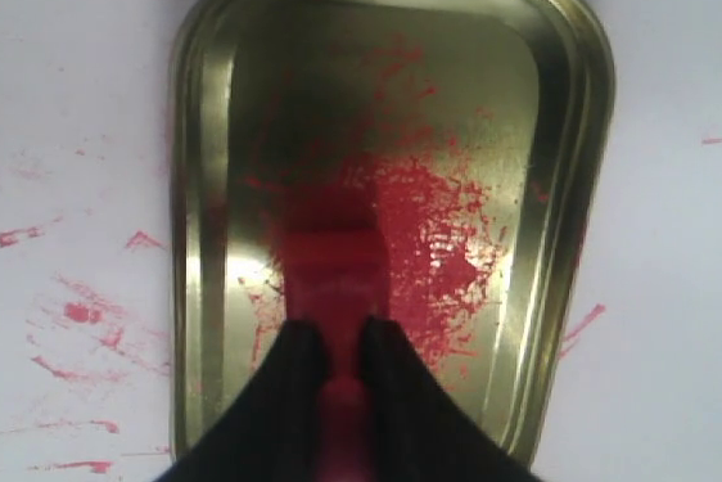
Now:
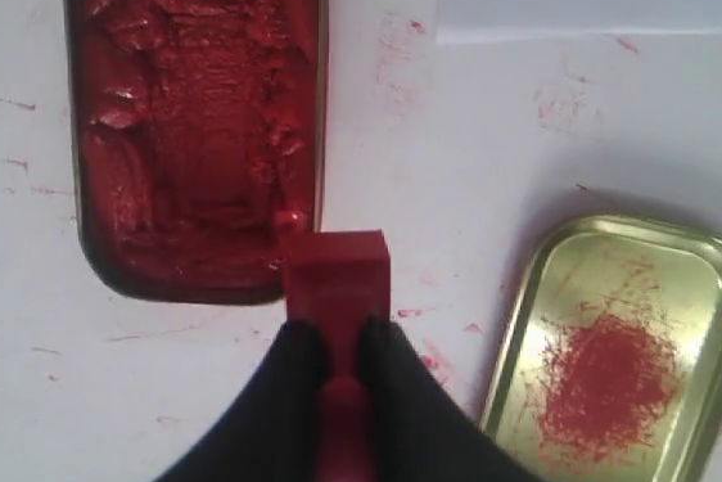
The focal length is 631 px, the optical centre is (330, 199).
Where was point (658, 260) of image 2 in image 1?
[426, 40]
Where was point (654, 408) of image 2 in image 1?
[465, 295]
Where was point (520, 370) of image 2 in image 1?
[236, 278]
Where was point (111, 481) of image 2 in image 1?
out of view
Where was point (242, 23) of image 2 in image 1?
out of view
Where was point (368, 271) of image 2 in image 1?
moved
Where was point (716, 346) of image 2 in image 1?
[546, 177]
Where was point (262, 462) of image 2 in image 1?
on the gripper
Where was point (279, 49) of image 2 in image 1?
out of view
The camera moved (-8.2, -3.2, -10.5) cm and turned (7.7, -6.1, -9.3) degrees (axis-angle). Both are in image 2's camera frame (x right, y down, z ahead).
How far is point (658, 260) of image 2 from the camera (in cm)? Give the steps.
In image 1: (426, 40)
Lens distortion: small
Corrected for the turn = (426, 40) rotated by (-7.7, 6.1, 9.3) degrees = (511, 148)
Shift in x = 511 - 658 = -147 px
Pixels from centre = 511 - 330 = 181 px
Depth = (focal length · move right - pixels from centre · move ahead) / shift = (631 · (-8.2) - 181 · (-10.5)) / (-147) = (-5174.2 - (-1900.5)) / (-147) = -3273.7 / (-147) = 22.3 cm
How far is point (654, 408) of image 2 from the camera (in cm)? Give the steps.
In image 1: (465, 295)
Lens distortion: small
Corrected for the turn = (465, 295) rotated by (-7.7, 6.1, 9.3) degrees = (517, 416)
Shift in x = 517 - 654 = -137 px
Pixels from centre = 517 - 330 = 187 px
Depth = (focal length · move right - pixels from centre · move ahead) / shift = (631 · (-8.2) - 187 · (-10.5)) / (-137) = (-5174.2 - (-1963.5)) / (-137) = -3210.7 / (-137) = 23.4 cm
